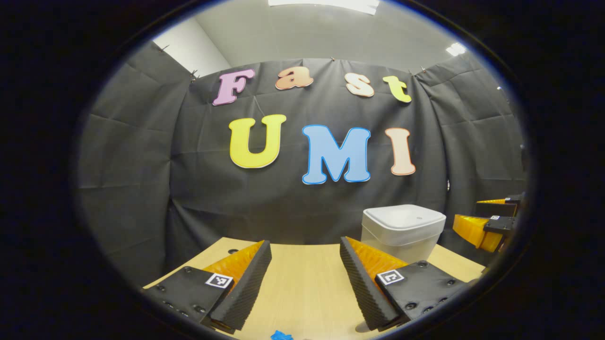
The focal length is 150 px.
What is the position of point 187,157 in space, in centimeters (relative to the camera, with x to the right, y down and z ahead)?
(-70.8, -12.3, 74.1)

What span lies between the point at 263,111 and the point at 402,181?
873 mm

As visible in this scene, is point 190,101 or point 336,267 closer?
point 336,267

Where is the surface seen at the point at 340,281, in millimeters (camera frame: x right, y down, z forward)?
(139, 443, 405)

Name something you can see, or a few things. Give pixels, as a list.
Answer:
- small blue scrap [281,335]
- bin [401,231]

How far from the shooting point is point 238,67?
0.761 meters

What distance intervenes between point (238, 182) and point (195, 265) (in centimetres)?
53.5

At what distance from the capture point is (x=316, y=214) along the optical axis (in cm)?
74.4

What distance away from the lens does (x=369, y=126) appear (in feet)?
2.434

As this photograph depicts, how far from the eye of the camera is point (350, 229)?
2.443 ft

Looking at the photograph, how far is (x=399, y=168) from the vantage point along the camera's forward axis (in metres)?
0.695

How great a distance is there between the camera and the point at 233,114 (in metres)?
0.754

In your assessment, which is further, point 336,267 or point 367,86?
point 367,86

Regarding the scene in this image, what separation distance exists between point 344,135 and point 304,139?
212mm

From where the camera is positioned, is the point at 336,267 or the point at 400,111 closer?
the point at 336,267

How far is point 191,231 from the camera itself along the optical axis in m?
0.733

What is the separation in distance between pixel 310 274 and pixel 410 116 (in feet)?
3.669

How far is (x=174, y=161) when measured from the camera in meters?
0.736
